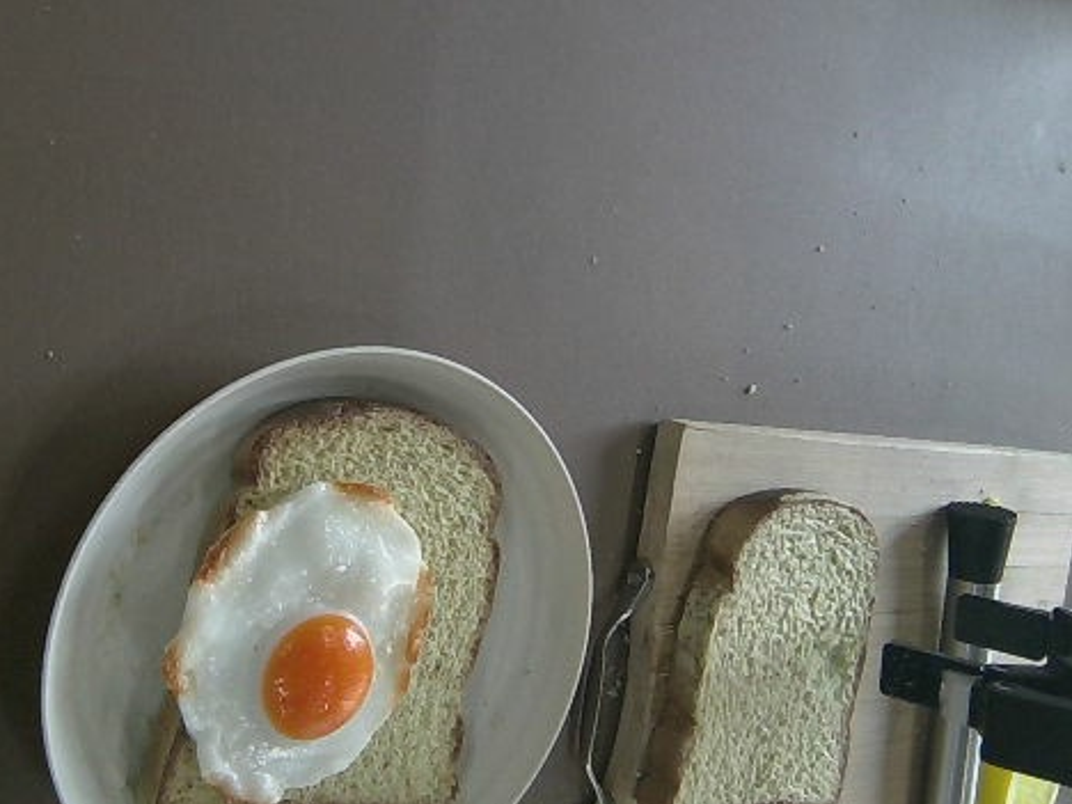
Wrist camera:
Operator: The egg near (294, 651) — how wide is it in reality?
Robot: Width-wise, the egg near (294, 651) comes in at 8.9 cm.
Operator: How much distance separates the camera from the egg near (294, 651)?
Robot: The egg near (294, 651) sits 33.2 cm from the camera.
